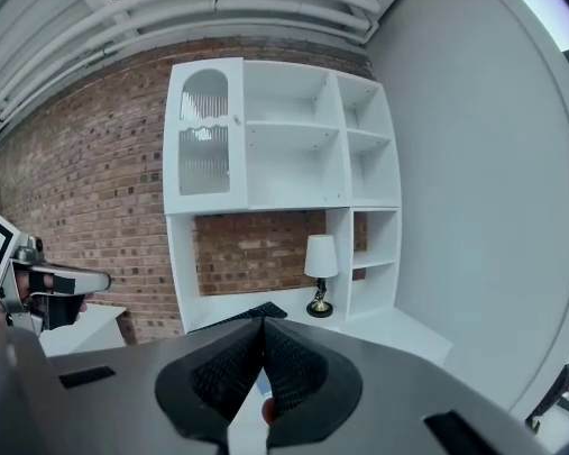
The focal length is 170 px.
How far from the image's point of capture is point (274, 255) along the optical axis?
929 millimetres

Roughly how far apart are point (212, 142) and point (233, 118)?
0.12 m

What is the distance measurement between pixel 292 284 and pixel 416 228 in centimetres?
81.2

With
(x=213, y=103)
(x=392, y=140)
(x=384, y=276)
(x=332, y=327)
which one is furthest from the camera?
(x=384, y=276)

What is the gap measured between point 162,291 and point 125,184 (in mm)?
659

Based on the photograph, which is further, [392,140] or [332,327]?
[392,140]

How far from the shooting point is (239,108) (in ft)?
1.77

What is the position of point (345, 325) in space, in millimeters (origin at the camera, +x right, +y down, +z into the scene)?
(272, 420, 662)

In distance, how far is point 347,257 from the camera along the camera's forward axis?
27.76 inches

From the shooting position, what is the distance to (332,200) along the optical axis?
29.35 inches

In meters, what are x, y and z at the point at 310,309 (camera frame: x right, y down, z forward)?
(0.132, 0.399, 0.779)

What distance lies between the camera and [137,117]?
697 millimetres

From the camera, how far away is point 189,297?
631 millimetres

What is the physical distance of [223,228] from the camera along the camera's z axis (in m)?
0.86

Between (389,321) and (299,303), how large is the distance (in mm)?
451

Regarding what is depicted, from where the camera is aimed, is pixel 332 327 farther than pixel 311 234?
No

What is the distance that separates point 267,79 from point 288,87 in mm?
121

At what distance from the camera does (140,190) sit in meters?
0.74

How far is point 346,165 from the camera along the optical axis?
0.67 m

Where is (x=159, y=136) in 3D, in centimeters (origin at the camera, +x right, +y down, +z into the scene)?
(-68.2, -52.4, 74.5)

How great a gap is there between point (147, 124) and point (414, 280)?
1.83 meters

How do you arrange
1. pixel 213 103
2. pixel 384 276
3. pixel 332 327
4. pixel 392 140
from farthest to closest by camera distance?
pixel 384 276, pixel 392 140, pixel 332 327, pixel 213 103

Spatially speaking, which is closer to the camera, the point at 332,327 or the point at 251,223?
the point at 332,327
